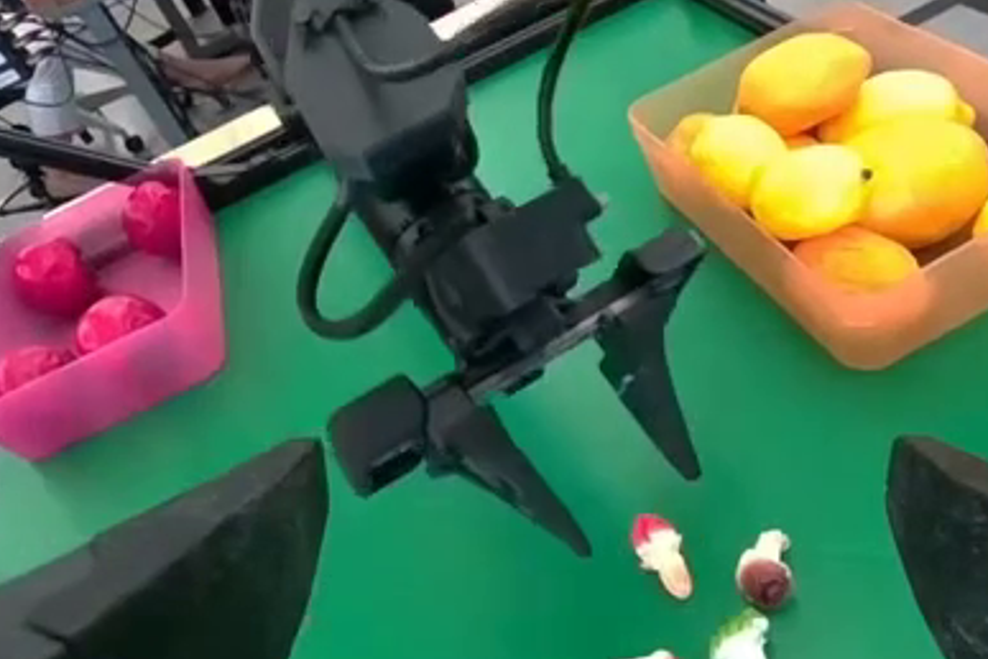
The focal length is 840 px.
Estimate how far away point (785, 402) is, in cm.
45.2
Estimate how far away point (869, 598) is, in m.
0.366
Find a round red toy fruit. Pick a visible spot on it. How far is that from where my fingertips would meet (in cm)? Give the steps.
Where the fingertips would meet: pixel (613, 479), depth ≈ 10.9 cm
Round red toy fruit: pixel (154, 200), depth ≈ 74.5 cm
Ahead = object depth - fingertip depth = 74.5 - 10.9 = 63.6 cm
Right of the fingertips ≈ -34.9 cm
Down from the fingertips ≈ -14.1 cm
Straight-line distance = √(ahead² + right² + down²) = √(63.6² + (-34.9)² + (-14.1)²) = 73.9 cm
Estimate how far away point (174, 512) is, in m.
0.084
